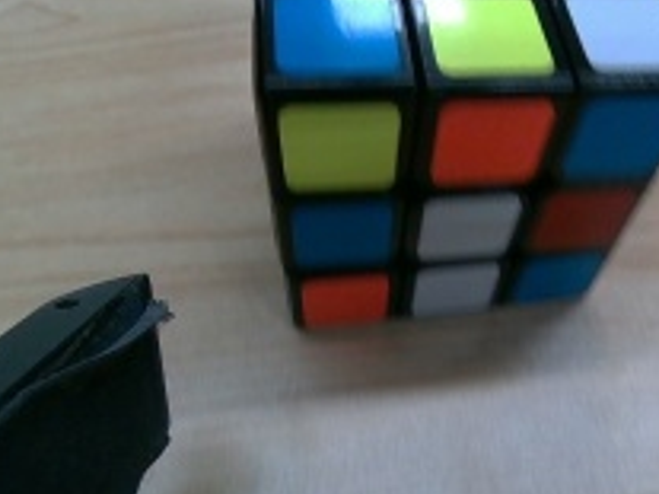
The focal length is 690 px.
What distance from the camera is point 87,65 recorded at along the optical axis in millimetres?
166

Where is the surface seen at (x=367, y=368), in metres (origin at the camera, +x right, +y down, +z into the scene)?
(0.007, 0.022, 0.122)

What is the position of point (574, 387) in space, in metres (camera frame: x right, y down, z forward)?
(0.044, 0.025, 0.119)

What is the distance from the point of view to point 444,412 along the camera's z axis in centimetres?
11.7

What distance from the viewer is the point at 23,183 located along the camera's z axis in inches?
5.78

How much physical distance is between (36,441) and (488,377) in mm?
77

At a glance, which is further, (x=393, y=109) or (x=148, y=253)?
(x=148, y=253)

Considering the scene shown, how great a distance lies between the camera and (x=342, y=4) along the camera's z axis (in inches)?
3.50

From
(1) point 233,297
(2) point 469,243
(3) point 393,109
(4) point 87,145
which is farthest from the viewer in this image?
(4) point 87,145

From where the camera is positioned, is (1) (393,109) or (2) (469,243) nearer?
(1) (393,109)

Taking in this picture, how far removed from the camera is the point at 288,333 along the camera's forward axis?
4.98 inches

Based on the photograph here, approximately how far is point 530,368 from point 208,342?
58 mm

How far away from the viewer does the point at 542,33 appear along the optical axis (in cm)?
8.7

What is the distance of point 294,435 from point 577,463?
0.158ft

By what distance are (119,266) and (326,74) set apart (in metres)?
0.069

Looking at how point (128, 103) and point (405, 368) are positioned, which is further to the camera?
point (128, 103)

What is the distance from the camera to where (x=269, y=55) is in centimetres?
8.4

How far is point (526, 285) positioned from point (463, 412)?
26 millimetres

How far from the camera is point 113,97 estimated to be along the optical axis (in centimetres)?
16.0

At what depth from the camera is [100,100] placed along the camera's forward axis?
0.159 meters

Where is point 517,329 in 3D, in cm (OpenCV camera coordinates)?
(3.5, 1.5, 12.5)

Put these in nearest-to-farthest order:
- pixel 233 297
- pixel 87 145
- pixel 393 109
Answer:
pixel 393 109 < pixel 233 297 < pixel 87 145
